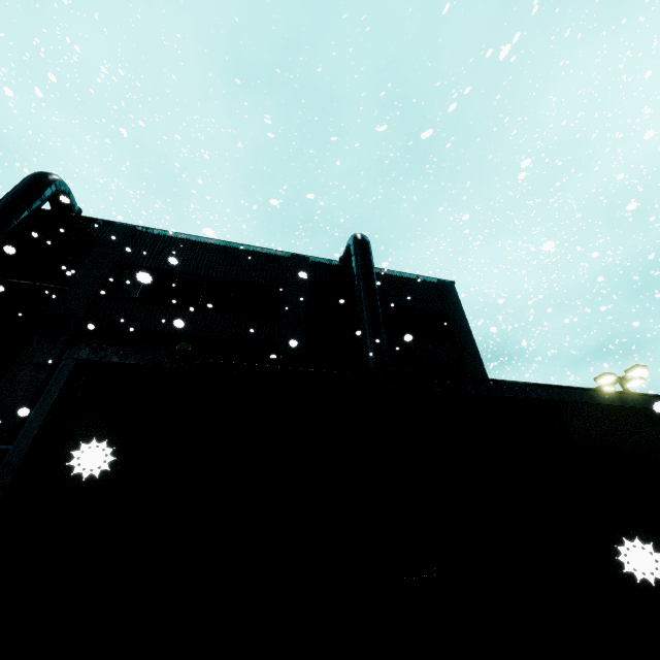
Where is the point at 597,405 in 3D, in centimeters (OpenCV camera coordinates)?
(343, 97, 423)

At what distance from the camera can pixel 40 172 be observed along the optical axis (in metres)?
13.3

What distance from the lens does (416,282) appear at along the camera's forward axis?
17594 mm

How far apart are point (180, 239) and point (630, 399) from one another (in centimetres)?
1636

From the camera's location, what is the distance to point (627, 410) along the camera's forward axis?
14.0 feet

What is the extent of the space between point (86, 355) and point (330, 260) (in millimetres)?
14100

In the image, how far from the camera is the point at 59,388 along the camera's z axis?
3055 mm

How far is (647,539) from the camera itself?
3.26m

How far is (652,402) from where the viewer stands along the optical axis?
4441mm

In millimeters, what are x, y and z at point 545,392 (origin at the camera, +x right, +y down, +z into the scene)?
(2723, 790, 4180)

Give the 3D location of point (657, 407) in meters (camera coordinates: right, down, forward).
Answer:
(4.10, 0.97, 4.13)

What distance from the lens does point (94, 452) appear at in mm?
1305

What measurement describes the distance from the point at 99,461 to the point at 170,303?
13011 mm

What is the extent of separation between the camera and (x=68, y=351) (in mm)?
3311

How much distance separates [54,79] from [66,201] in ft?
7.41

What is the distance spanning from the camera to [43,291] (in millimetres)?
12062
